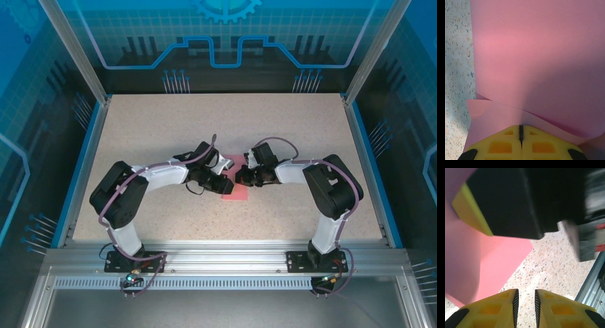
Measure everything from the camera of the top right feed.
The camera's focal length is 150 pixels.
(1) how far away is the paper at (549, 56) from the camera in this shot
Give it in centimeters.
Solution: Close to 7 cm.
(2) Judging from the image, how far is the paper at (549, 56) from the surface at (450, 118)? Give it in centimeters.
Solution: It comes to 15 cm.
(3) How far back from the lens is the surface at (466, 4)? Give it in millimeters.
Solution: I'd estimate 112 mm.
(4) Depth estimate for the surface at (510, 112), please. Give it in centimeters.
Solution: About 10 cm from the camera.
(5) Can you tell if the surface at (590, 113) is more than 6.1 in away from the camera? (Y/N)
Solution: N
